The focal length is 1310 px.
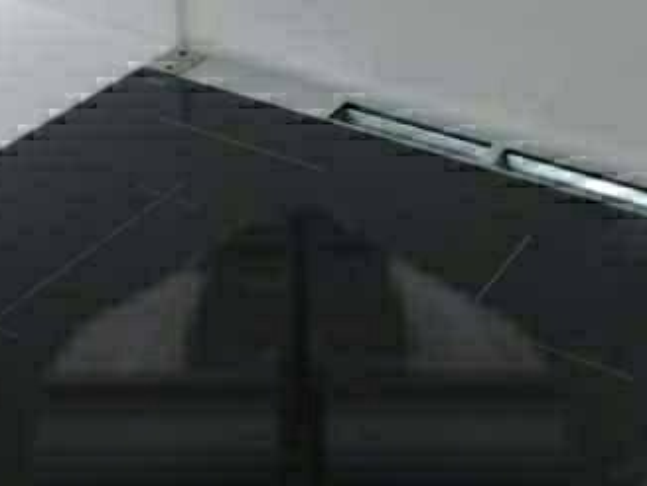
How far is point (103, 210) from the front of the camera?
82.3 cm

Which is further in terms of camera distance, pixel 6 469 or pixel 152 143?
pixel 152 143

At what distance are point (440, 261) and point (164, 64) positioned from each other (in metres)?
0.294

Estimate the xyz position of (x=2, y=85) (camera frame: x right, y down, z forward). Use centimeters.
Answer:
(-23.0, -11.3, 94.9)

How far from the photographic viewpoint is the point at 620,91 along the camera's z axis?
885mm

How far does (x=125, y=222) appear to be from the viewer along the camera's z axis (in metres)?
0.815

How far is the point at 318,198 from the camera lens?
2.820 feet

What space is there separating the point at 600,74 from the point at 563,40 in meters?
0.034

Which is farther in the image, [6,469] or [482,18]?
[482,18]

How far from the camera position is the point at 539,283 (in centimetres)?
80.0

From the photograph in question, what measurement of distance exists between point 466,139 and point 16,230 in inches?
12.70

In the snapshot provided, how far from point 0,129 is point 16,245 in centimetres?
14.0

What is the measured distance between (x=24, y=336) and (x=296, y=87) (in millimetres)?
329

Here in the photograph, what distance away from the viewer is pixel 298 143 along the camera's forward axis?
910mm

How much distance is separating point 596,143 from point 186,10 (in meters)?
0.317

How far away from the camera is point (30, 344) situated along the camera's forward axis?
0.715 m

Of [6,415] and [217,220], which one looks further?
[217,220]

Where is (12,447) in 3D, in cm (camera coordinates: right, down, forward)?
(-15.2, 10.0, 65.2)

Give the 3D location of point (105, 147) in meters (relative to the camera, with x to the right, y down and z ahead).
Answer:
(-0.146, -0.064, 0.885)

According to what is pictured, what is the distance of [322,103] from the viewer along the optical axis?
0.952 meters

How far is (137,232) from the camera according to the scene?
2.651ft
